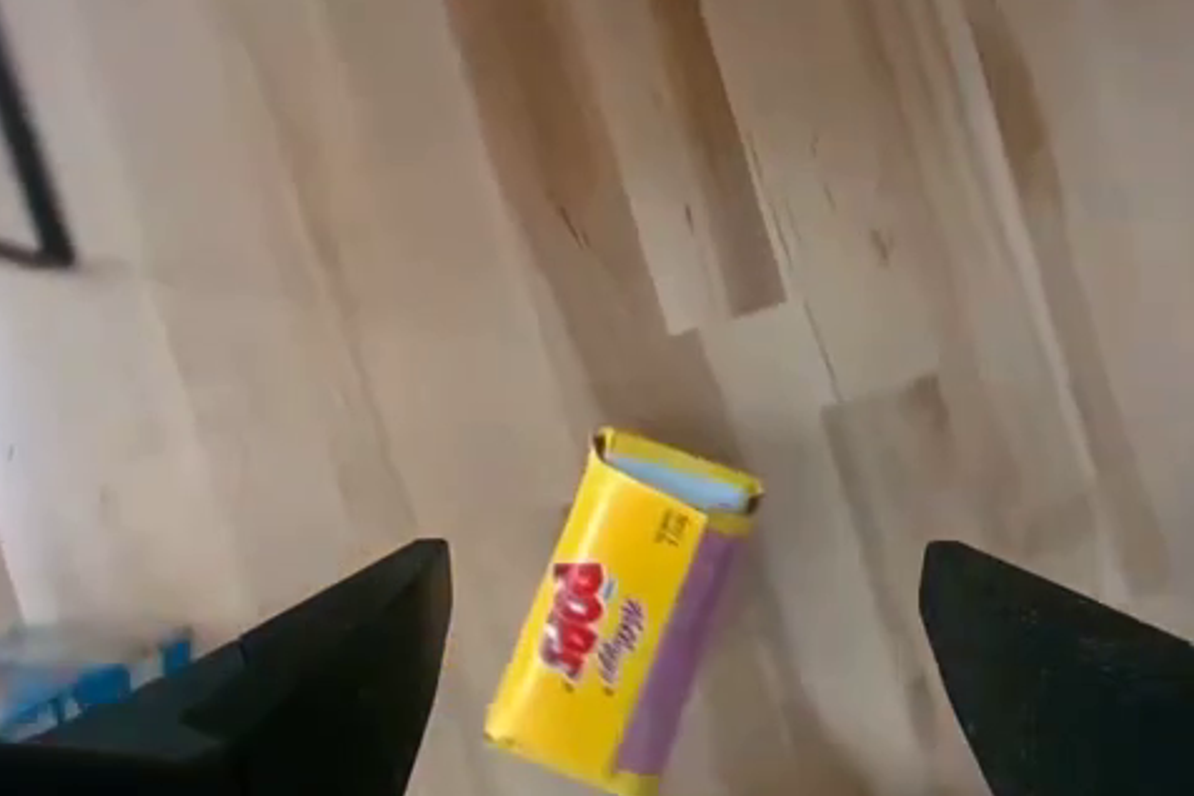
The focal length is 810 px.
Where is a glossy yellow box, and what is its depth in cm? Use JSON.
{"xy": [594, 692], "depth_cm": 17.4}
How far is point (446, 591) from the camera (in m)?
0.11
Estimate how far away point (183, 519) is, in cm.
30.6
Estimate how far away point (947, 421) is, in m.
0.29
